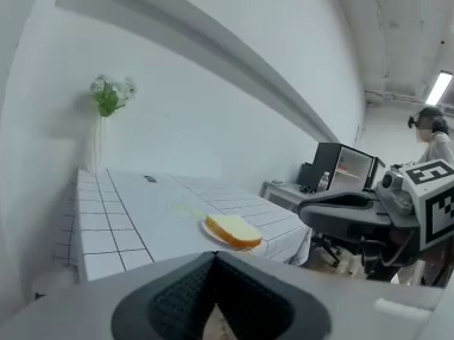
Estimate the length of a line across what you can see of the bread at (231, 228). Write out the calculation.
Real size: about 13.3 cm
Edges: (212, 215), (256, 245)
Size in pixels = sqrt((256 - 212)^2 + (245 - 215)^2) = 53 px
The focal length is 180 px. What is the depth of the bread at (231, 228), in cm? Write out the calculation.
Distance from the camera = focal length * real size / size in pixels = 180 * 13.3 / 53 = 45.2 cm
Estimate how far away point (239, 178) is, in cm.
120.9
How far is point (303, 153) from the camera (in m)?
1.748
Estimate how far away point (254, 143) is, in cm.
119.8
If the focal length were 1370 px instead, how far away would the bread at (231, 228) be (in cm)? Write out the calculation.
Distance from the camera = focal length * real size / size in pixels = 1370 * 13.3 / 53 = 343.8 cm
